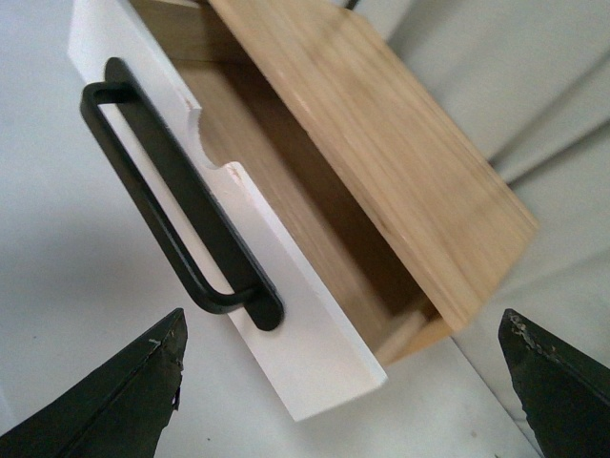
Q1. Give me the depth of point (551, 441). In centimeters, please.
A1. approx. 8.2 cm

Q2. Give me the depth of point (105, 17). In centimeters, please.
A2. approx. 24.6 cm

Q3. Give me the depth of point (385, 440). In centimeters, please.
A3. approx. 39.9 cm

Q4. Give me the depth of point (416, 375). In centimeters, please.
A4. approx. 47.9 cm

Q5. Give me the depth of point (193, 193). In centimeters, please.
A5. approx. 22.2 cm

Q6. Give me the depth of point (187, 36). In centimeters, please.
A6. approx. 33.2 cm

